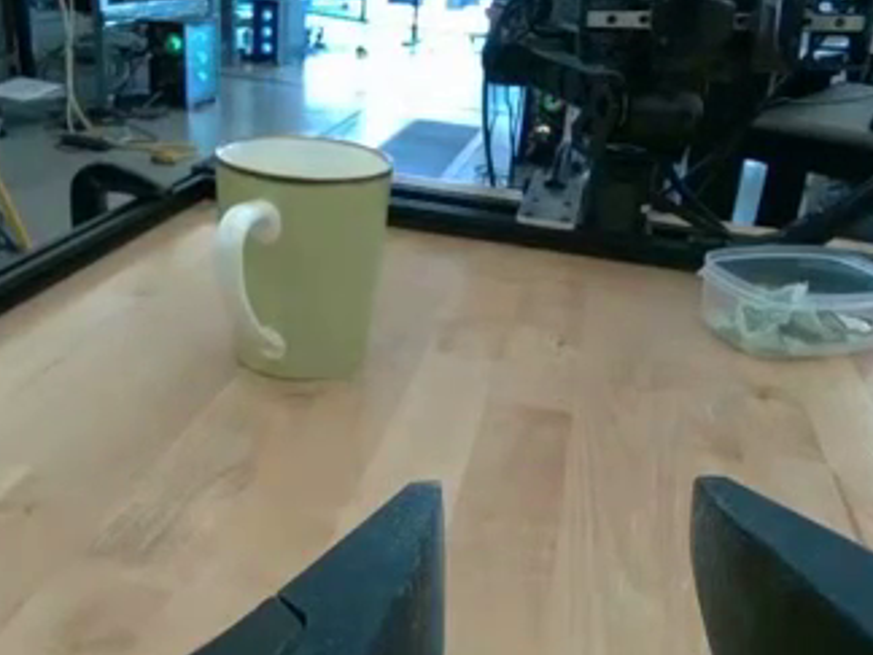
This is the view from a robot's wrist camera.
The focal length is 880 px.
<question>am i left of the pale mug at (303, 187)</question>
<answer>no</answer>
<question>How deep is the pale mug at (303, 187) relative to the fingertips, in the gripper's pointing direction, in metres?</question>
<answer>It's 0.339 metres.</answer>
